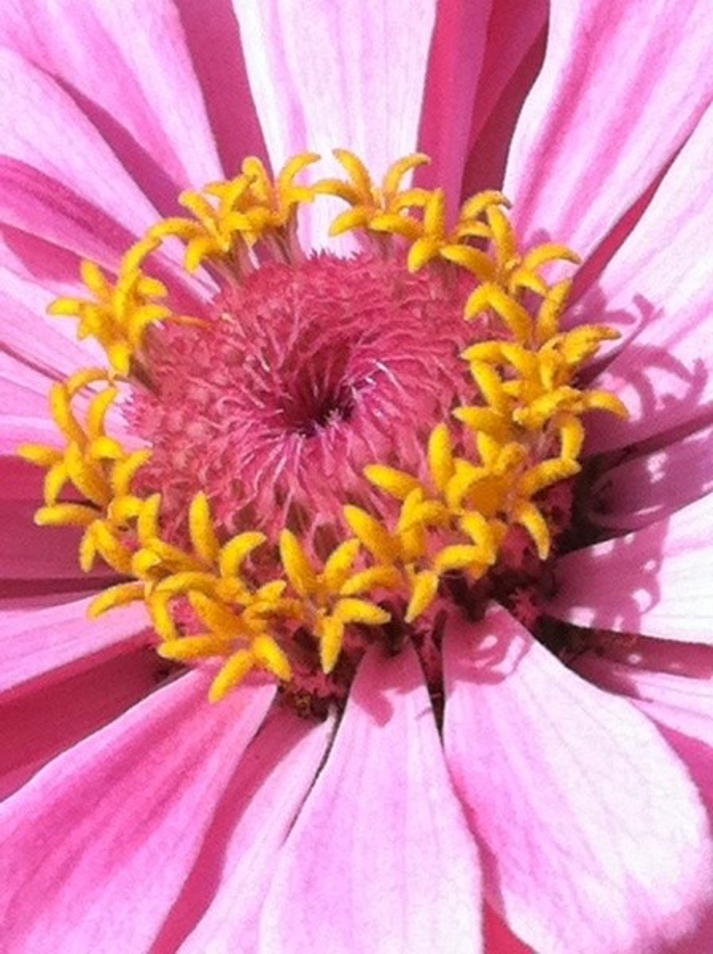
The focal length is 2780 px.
For a two-finger grasp, how wide is the pink flower center @ column 323, row 426, in cm?
2.5 cm
how long is the thing, the central spiral of pink florets
(in cm)
1.7 cm
